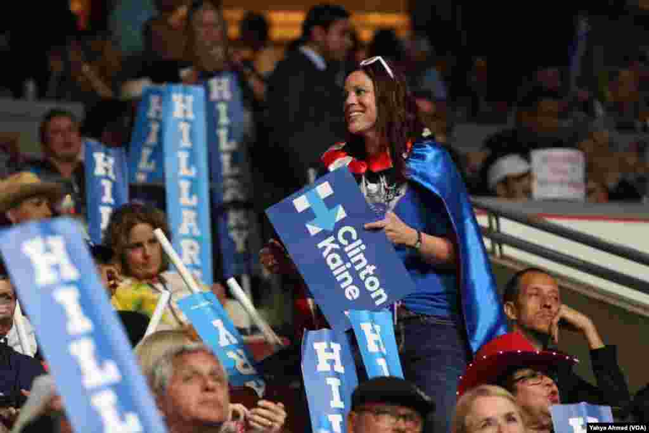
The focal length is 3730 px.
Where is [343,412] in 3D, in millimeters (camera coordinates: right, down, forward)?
(72, 752, 14336)

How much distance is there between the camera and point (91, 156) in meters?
19.7

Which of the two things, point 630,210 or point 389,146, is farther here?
point 630,210

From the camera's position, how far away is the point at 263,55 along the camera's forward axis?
91.1 ft

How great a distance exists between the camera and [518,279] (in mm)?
17250

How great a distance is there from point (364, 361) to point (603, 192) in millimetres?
10366

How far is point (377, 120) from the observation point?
49.3 ft

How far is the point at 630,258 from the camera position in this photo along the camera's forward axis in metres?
18.2

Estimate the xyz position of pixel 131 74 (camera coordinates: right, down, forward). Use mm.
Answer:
(-1352, -994, 26156)

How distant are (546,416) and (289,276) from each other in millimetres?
1466

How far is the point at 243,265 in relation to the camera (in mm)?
22234

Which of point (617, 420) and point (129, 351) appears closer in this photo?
point (129, 351)

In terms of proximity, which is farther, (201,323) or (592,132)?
(592,132)

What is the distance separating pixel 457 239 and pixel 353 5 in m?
22.2

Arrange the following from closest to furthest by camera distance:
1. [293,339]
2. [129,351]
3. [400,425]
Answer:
[129,351] < [400,425] < [293,339]

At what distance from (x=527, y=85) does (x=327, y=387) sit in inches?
596

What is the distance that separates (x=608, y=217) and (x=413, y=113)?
6570 millimetres

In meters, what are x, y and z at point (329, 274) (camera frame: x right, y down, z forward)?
(0.02, 0.23, 14.78)

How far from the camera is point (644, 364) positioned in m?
19.3

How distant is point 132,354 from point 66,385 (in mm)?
651

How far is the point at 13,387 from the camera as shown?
14.1 m

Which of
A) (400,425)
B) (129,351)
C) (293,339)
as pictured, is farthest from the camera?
(293,339)

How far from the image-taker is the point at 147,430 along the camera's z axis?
984cm
